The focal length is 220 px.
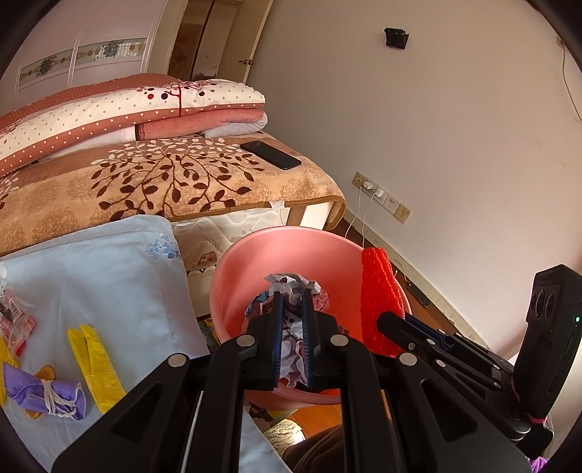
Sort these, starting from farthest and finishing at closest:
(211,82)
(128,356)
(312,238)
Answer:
(211,82), (312,238), (128,356)

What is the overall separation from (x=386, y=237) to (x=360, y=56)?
121.0 cm

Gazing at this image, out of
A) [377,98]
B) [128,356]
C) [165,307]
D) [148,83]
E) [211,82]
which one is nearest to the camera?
[128,356]

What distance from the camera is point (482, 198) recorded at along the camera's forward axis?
796 mm

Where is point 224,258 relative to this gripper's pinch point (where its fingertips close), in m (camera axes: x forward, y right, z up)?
(0.092, -0.068, 0.016)

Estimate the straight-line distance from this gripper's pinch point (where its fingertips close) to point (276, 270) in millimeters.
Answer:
179

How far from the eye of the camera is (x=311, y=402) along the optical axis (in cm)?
13.3

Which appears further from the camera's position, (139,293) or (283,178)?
(283,178)

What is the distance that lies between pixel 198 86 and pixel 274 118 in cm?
158.0

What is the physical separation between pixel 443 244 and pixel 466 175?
39.0cm

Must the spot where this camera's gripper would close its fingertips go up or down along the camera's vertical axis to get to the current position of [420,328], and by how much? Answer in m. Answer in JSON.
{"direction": "down", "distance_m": 0.031}

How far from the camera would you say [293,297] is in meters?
0.13

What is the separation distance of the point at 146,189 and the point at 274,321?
34.3 centimetres

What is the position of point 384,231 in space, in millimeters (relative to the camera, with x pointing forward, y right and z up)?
(1267, 556, 51)

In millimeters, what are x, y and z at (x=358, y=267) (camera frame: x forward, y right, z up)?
(302, 93, -38)

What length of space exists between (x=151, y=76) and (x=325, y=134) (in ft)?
4.18

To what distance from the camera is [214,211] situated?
1.245ft

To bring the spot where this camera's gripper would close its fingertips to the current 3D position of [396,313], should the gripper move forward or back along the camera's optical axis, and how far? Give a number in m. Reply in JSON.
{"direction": "forward", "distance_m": 0.025}

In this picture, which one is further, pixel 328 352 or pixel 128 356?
pixel 128 356

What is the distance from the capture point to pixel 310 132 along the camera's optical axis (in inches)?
61.31

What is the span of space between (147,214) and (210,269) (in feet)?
0.74

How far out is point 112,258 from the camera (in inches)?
7.74

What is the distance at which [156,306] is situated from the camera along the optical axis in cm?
18.1

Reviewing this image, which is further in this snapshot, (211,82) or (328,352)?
(211,82)

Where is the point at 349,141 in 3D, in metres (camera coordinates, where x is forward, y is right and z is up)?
(1.322, 0.375, 0.640)

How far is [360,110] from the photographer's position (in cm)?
119.8

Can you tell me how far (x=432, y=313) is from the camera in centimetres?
98.3
